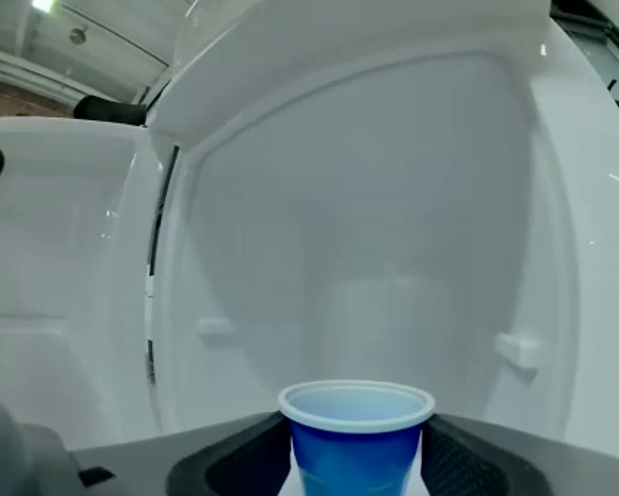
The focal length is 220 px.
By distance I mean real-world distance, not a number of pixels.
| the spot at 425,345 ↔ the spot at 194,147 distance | 27.9 cm |
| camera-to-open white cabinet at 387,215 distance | 23.5 cm |
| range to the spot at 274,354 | 22.6 cm |
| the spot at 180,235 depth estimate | 17.8 cm |
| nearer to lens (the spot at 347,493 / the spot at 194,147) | the spot at 347,493 |
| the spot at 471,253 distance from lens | 17.6 cm |
